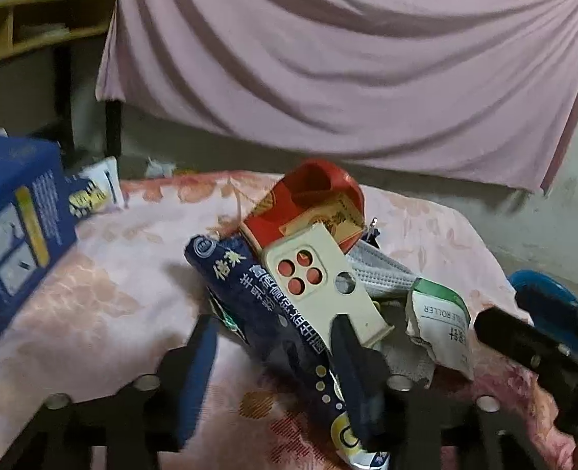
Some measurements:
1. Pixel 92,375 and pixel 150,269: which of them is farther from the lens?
pixel 150,269
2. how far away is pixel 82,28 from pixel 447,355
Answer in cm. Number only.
116.9
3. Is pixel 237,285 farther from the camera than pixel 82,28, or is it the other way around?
pixel 82,28
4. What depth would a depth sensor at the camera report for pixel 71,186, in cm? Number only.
18.7
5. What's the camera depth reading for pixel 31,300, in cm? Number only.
13.2
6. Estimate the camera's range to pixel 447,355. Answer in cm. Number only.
14.5
